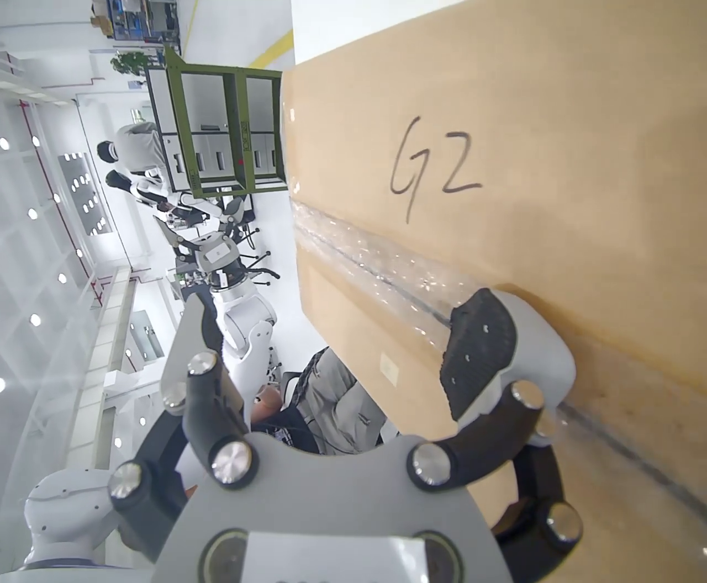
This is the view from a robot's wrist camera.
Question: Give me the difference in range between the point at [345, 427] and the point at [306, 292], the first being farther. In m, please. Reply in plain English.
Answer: Around 0.636 m, I think.

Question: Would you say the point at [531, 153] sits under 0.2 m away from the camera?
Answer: yes

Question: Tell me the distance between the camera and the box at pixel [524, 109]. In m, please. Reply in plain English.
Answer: Its depth is about 0.074 m.

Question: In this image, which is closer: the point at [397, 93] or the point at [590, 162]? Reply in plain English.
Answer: The point at [590, 162] is nearer the lens.

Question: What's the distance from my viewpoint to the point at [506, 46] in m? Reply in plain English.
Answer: Somewhere near 0.073 m.

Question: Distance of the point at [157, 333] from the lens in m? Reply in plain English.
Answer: About 5.559 m from the camera.

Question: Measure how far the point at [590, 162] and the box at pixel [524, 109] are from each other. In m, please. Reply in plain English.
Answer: ~0.025 m

